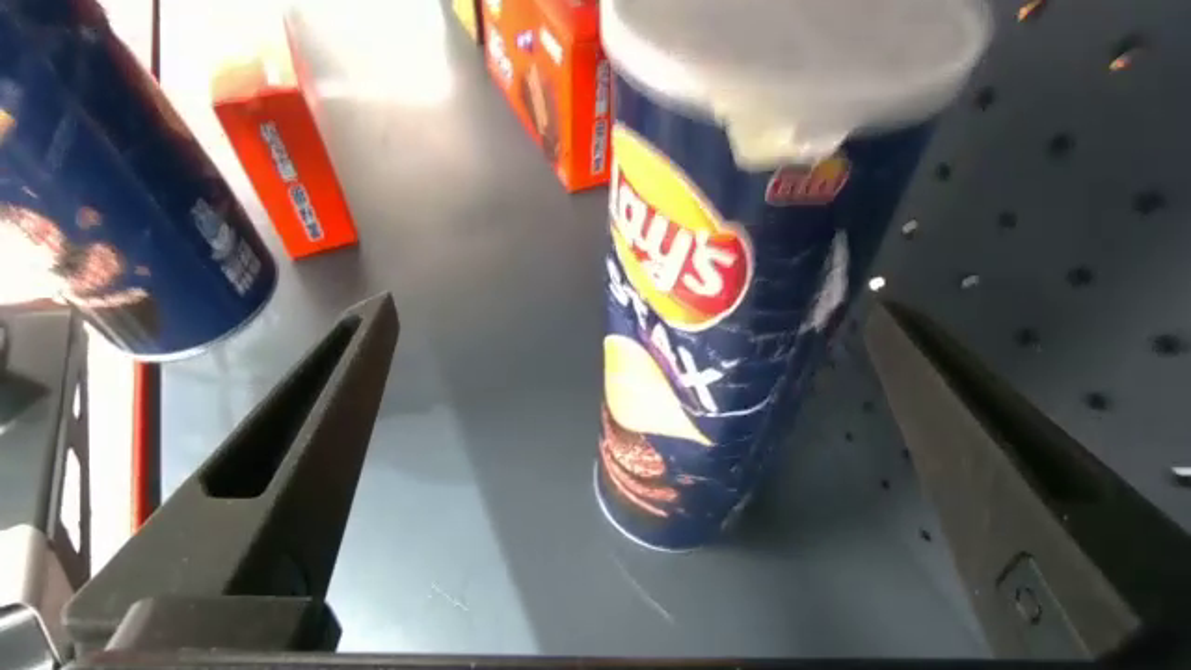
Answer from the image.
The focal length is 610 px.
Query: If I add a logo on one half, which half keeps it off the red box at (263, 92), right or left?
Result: right
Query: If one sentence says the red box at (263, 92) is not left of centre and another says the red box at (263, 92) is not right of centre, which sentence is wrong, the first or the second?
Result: the first
